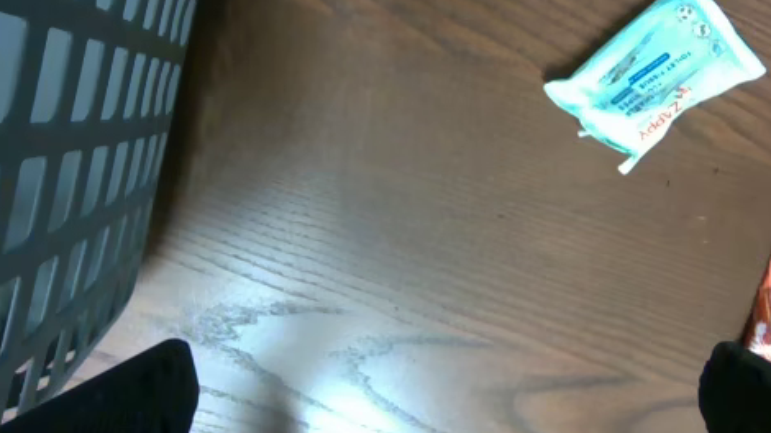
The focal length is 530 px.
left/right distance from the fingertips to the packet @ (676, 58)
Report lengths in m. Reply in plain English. The arm's lateral step to align the jaws with the packet @ (676, 58) is 0.149 m right.
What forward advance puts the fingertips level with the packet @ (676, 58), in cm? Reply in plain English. The along-axis distance from the fingertips to the packet @ (676, 58) works out to 27.1 cm.
